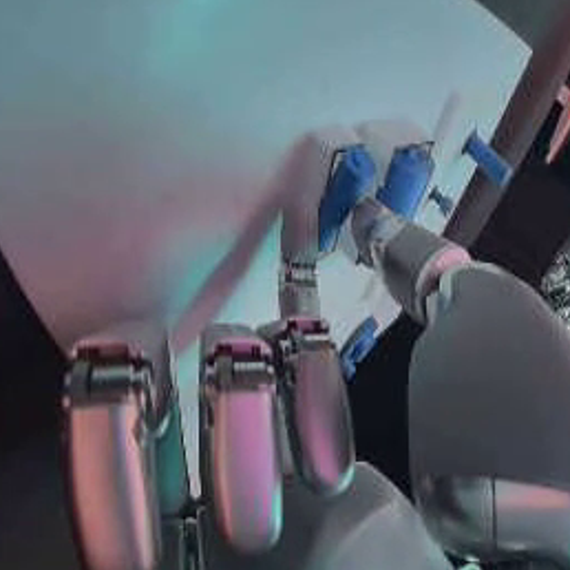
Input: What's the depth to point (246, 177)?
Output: Roughly 110mm.
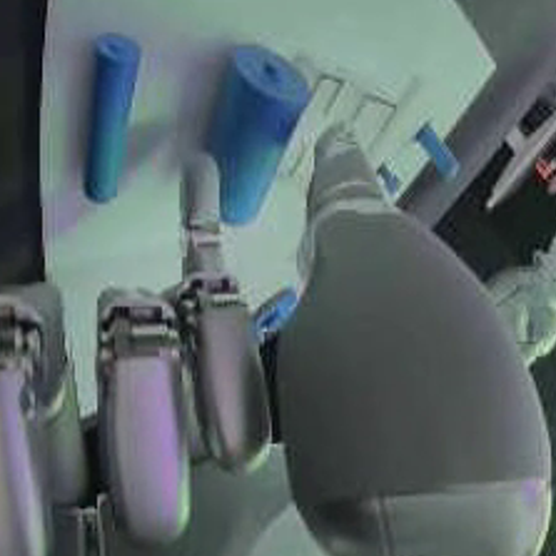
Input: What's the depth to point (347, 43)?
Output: Roughly 154mm.
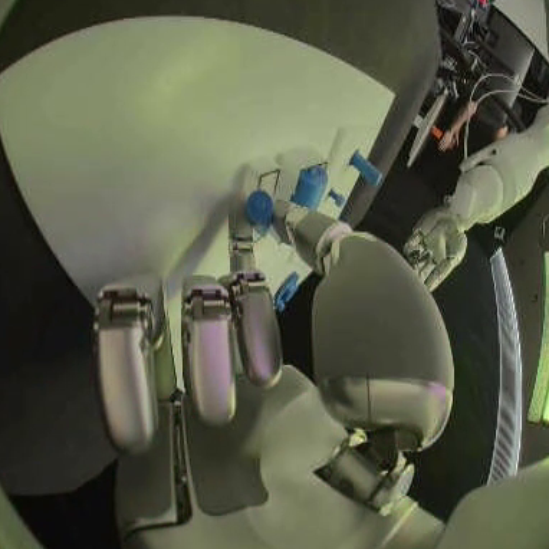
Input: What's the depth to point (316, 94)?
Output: Roughly 115mm.
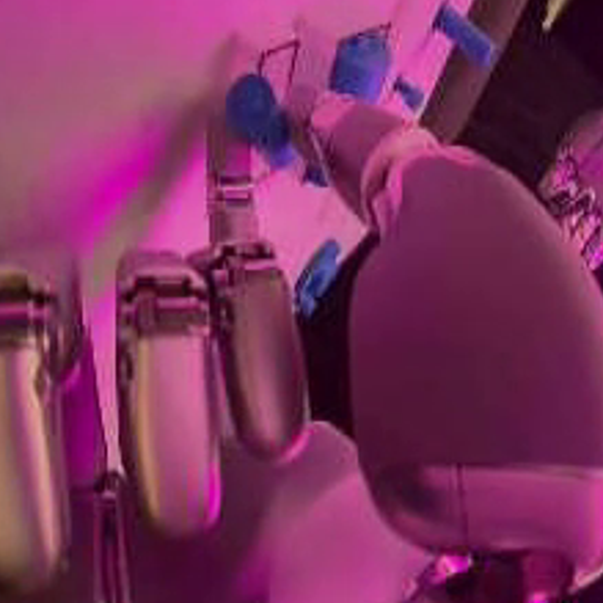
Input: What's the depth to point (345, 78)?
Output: Roughly 128mm.
